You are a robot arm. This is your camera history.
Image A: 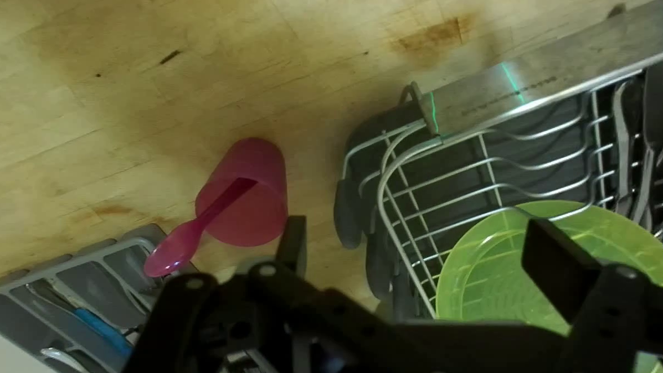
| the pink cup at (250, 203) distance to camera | 0.369 m |
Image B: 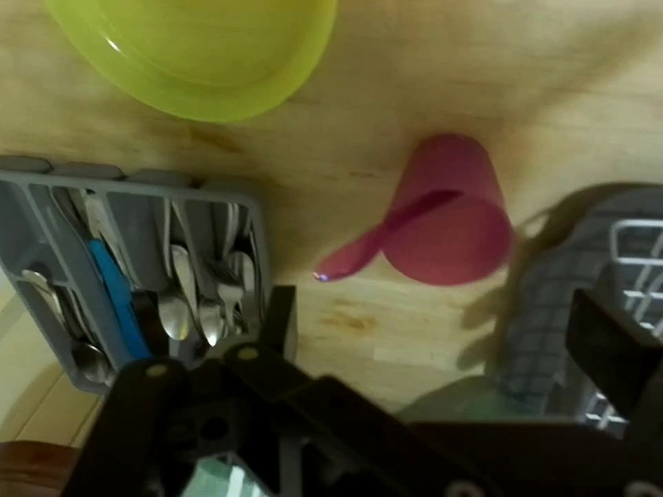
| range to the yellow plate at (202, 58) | 0.337 m |
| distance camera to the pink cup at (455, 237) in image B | 0.323 m |
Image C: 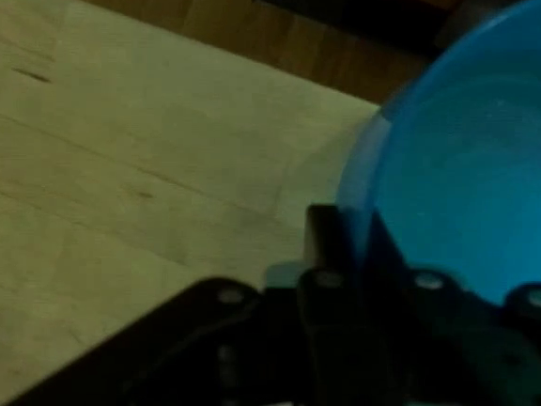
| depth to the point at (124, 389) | 0.096 m |
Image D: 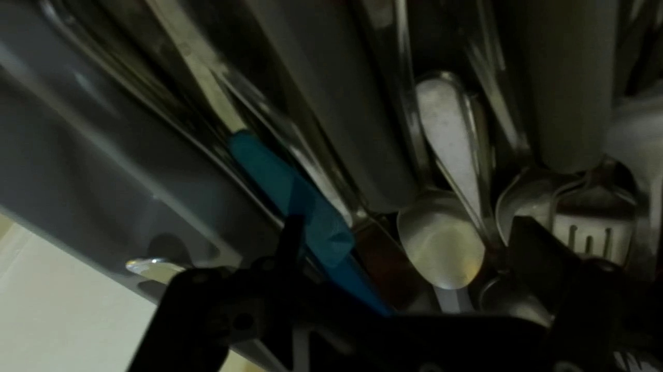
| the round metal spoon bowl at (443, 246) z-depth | 0.182 m |
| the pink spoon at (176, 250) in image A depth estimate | 0.319 m |
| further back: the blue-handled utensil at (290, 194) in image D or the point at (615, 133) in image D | the blue-handled utensil at (290, 194) in image D |
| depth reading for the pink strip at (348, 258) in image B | 0.273 m |
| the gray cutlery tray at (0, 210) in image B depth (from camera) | 0.443 m |
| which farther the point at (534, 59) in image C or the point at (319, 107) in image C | the point at (319, 107) in image C |
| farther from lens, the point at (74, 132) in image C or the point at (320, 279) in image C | the point at (74, 132) in image C |
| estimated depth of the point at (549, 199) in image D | 0.153 m |
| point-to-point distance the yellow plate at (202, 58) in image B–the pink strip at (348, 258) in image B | 0.174 m |
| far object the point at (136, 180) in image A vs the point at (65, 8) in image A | the point at (136, 180) in image A |
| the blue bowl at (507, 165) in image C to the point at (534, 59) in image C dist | 0.029 m |
